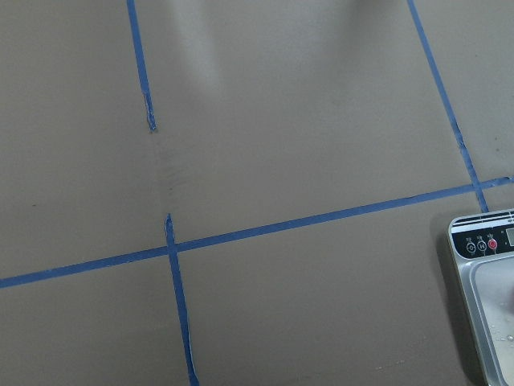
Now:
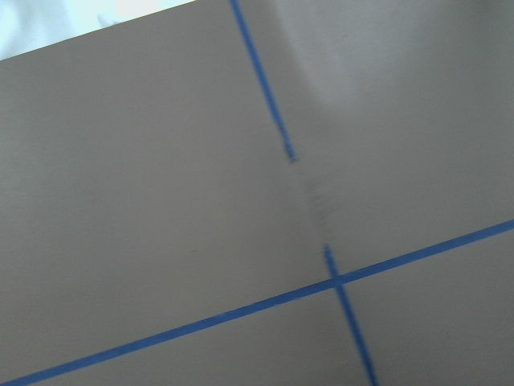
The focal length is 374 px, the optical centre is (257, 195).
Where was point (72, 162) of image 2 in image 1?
out of view
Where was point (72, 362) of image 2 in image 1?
out of view
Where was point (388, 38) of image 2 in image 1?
[219, 42]
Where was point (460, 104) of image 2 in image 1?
[271, 111]
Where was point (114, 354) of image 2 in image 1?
out of view
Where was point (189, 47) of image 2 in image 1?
[28, 17]
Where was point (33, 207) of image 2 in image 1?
out of view
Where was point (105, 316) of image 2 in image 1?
out of view
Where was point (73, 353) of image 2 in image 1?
out of view
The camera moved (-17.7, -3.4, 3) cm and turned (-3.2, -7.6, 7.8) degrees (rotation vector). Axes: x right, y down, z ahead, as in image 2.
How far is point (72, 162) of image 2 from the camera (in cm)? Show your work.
In image 1: out of view, so can't triangulate
Depth by eye ≈ 45.8 cm
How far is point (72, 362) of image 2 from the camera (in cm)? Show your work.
In image 1: out of view, so can't triangulate
Depth by eye ≈ 41.7 cm
